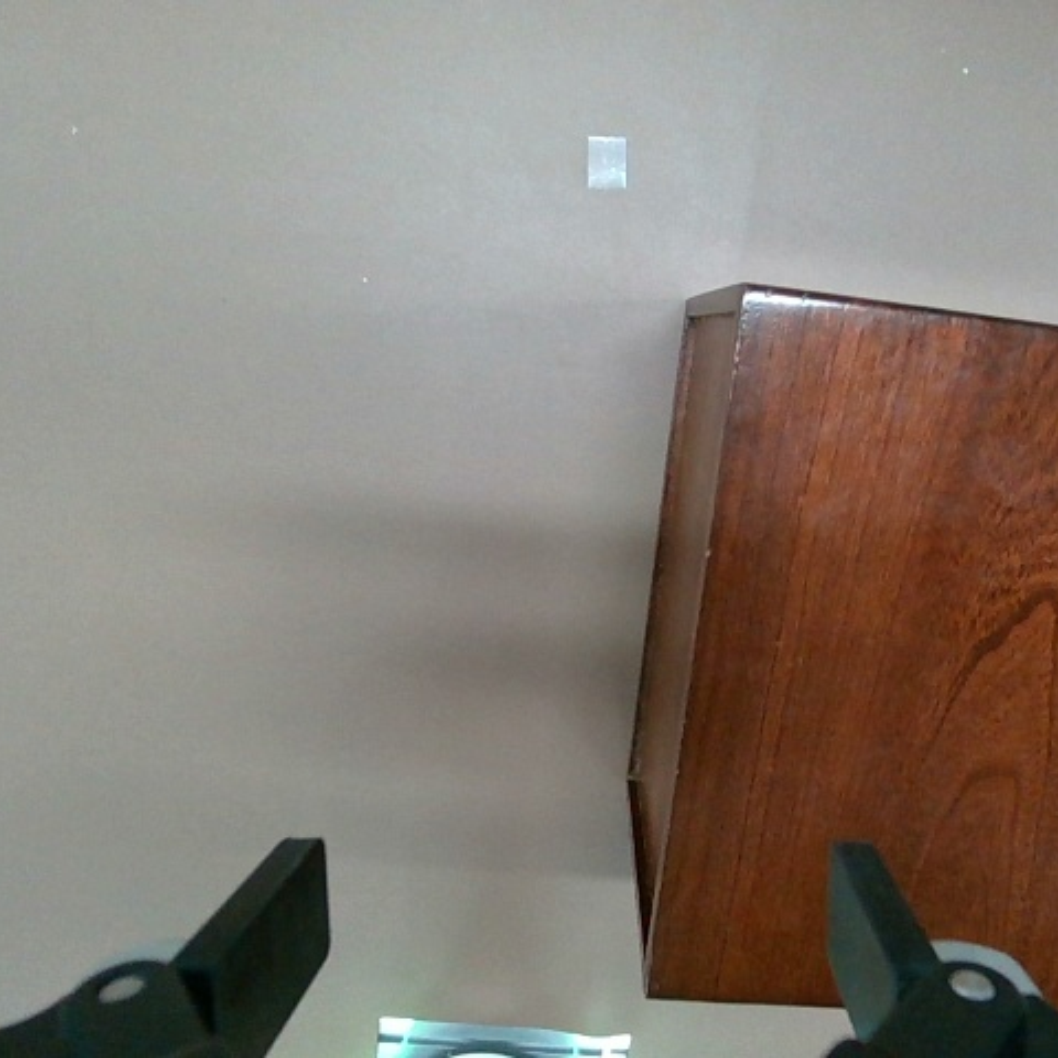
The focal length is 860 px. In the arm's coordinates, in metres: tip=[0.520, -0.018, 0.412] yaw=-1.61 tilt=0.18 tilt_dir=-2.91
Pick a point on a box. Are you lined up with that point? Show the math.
Box: pixel (968, 664)
Where the gripper would land: (585, 470)
Error right in the picture ≈ 0.173 m
Error up in the picture ≈ -0.057 m
Picture right, in the arm's axes = (cos(yaw), sin(yaw)) = (cos(-1.61), sin(-1.61)) = (-0.039, -0.999)
Picture up, in the arm's axes = (-sin(yaw), cos(yaw)) = (0.999, -0.039)
Move = error right × picture right + error up × picture up = 0.173 × (-0.039, -0.999) + (-0.057) × (0.999, -0.039) = (-0.064, -0.171) m
New position = tip + move = (0.520, -0.018) + (-0.064, -0.171) = (0.456, -0.189) m
Length of the move = √((-0.064)² + (-0.171)²) = 0.183 m
Lined up (within 0.02 m)? 0.183 ≥ 0.02, so no
